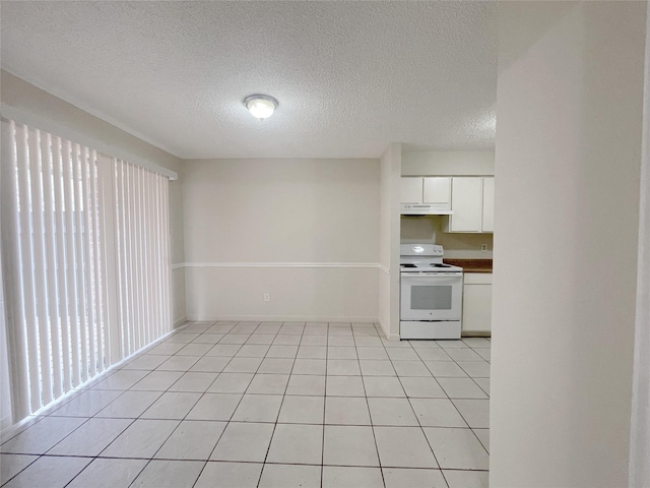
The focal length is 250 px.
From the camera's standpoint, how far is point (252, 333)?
11.1 ft

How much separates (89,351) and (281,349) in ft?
5.78

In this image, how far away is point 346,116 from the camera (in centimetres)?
235

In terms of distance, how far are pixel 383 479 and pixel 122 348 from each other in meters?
2.79

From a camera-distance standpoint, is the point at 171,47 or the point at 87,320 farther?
the point at 87,320

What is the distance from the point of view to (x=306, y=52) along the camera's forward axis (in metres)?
1.52

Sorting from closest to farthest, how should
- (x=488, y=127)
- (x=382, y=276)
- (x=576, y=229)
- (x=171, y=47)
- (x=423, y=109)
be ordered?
(x=576, y=229) < (x=171, y=47) < (x=423, y=109) < (x=488, y=127) < (x=382, y=276)

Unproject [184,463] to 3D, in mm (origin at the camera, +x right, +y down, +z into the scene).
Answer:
(-816, 1269, 1463)

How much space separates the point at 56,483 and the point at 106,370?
4.26 ft

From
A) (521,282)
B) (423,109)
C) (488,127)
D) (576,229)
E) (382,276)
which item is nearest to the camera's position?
(576,229)

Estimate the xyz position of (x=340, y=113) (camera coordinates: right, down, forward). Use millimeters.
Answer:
(143, -1183, 2287)

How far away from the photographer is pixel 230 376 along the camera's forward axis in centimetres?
236

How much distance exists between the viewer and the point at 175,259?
362cm

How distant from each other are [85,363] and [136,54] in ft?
8.24

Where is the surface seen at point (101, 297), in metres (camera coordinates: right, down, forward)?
(-2.12, 0.51, 2.39)

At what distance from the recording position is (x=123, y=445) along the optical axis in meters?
1.59

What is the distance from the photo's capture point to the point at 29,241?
1768 mm

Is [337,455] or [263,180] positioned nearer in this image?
[337,455]

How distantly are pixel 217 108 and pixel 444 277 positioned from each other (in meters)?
3.10

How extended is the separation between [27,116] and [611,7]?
2971mm

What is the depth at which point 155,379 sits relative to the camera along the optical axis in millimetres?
2322

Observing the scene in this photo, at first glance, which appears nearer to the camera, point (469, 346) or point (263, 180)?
point (469, 346)

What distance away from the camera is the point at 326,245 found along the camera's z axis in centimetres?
377
